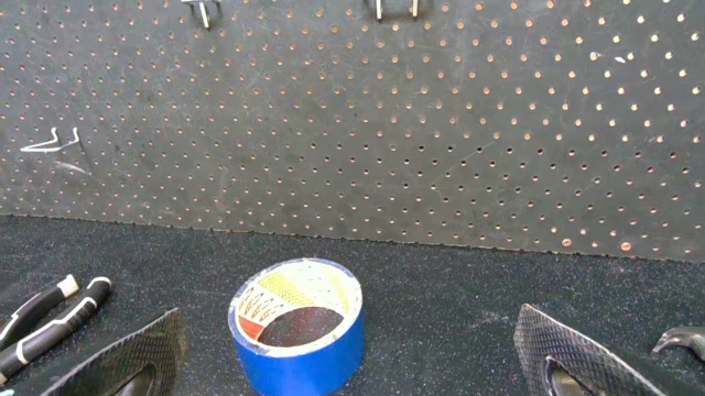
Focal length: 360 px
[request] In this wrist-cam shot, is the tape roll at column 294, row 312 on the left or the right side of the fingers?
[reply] Left
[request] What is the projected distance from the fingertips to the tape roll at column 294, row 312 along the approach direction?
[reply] 5.8 inches
